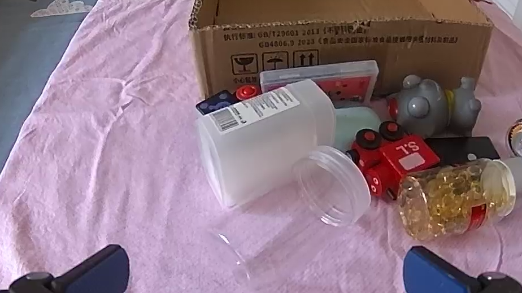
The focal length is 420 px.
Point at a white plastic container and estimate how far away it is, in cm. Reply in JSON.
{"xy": [251, 143], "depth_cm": 25.5}
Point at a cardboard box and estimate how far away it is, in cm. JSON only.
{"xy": [286, 0], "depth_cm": 47.3}
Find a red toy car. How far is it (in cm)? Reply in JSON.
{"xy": [389, 153], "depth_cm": 28.2}
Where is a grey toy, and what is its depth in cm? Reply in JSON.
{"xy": [427, 110], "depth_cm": 30.7}
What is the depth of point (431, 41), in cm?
31.8
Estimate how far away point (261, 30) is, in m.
0.31
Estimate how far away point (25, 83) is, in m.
0.54
